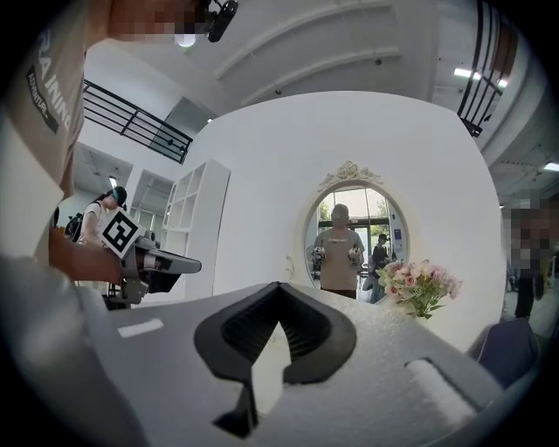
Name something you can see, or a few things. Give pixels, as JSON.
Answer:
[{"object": "mirror", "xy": [348, 241]}]

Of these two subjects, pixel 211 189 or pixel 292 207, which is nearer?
pixel 292 207

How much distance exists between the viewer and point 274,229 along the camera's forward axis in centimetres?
73.9

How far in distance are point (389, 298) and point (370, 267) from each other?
14.4cm

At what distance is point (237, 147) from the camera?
123.1cm

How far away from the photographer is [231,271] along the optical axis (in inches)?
33.74

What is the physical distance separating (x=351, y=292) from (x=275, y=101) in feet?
5.74

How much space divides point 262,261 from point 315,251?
0.31 metres

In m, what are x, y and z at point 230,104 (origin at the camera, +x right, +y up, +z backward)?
(-1.595, 3.795, -3.326)

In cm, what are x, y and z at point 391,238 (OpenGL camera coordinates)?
(46.1, -7.4, -44.3)

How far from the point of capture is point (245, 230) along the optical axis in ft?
2.85

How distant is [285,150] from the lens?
84.6 cm

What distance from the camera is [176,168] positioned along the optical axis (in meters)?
2.38

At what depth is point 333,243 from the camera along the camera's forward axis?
1.874 ft

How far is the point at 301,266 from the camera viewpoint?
0.58m

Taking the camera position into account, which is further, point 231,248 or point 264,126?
point 264,126

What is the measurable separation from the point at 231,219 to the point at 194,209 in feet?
0.96

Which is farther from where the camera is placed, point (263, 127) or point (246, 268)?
point (263, 127)
